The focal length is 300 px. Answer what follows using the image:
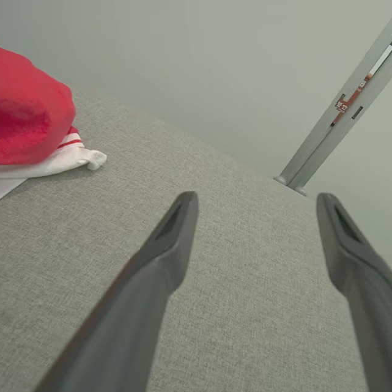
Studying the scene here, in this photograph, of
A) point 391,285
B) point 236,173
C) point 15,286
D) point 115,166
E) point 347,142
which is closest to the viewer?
point 391,285

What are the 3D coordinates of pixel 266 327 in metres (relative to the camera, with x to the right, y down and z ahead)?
(0.060, 0.112, 0.248)

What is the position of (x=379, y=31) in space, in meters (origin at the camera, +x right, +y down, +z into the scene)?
(0.374, -0.340, 0.542)

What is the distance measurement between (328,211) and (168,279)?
0.05 meters

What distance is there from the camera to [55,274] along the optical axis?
0.22 m

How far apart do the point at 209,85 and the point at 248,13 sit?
173 mm

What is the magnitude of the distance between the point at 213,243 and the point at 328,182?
57.0 cm

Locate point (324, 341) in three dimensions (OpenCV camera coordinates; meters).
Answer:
(0.116, 0.133, 0.257)

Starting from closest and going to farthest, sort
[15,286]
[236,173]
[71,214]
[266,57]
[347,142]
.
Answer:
[15,286] → [71,214] → [236,173] → [266,57] → [347,142]

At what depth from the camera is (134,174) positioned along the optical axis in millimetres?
327

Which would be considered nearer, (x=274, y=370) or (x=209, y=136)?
(x=274, y=370)

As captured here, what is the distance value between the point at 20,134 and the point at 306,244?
307mm

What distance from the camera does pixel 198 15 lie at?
2.030 feet

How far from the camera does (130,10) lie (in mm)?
648

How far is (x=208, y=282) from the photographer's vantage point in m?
0.26

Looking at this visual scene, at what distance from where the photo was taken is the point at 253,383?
0.21m

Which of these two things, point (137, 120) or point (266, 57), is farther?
point (266, 57)

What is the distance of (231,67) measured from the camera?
2.159 ft

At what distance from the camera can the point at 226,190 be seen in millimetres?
374

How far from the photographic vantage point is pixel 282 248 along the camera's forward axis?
330 mm

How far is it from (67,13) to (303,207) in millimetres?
662

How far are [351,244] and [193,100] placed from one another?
2.270 feet

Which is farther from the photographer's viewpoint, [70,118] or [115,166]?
[115,166]
